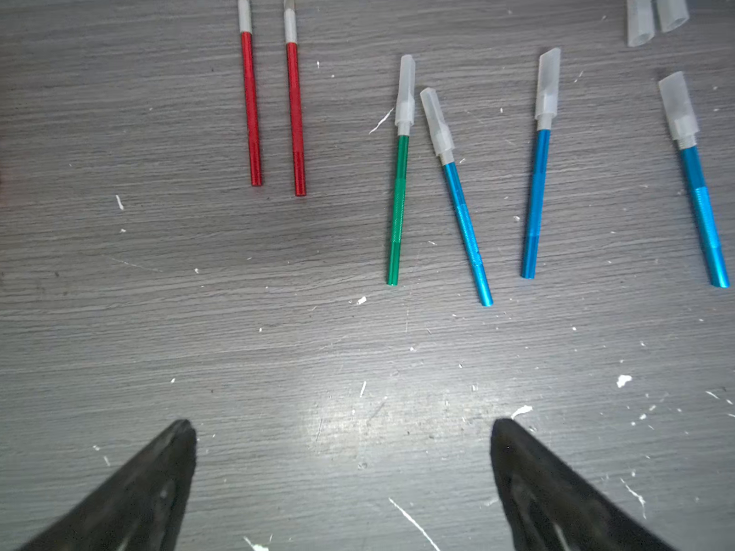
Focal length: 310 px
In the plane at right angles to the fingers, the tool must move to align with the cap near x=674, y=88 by 0.227 m to the right and 0.094 m up.
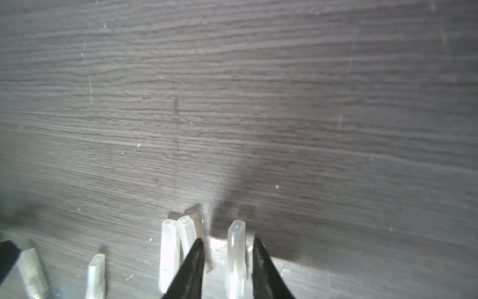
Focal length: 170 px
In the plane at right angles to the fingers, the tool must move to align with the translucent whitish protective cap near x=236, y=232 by 0.003 m to the right and 0.007 m up.
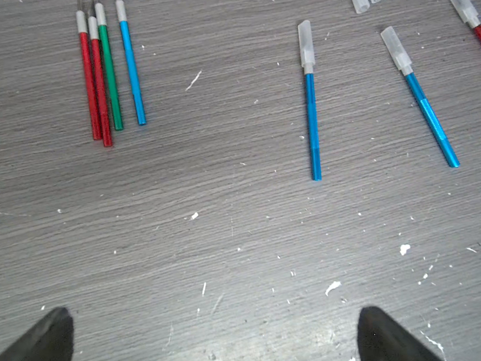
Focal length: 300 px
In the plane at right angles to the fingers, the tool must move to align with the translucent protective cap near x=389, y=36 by 0.177 m to the right and 0.056 m up.
